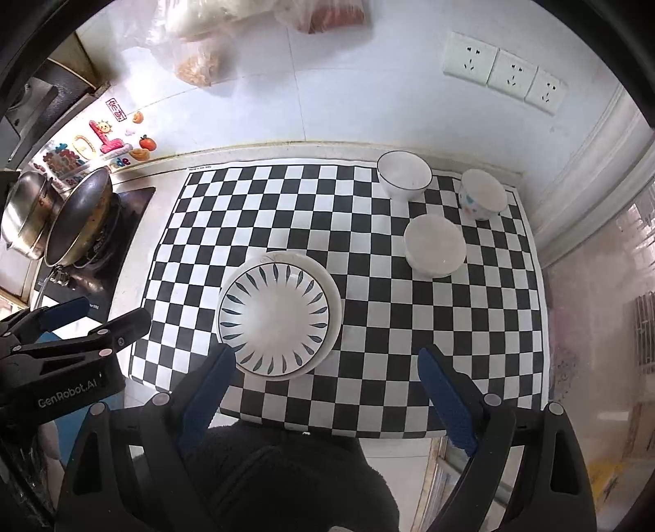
How far into the scene is the point near (404,175), counting from the camera? In mm, please. Number only. 497
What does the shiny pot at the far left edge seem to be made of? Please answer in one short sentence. It seems to be made of metal.
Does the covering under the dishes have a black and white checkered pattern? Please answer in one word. Yes
Say the depth of the spot at (256,420). In mm, please. Number only. 365
What's the distance to the point near (482,195) from the camera position? In mm, please. Number only. 430
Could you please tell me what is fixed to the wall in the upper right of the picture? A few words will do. White electrical outlets
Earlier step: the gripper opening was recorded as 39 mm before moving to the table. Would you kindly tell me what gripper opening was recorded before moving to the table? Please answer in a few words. 39 mm
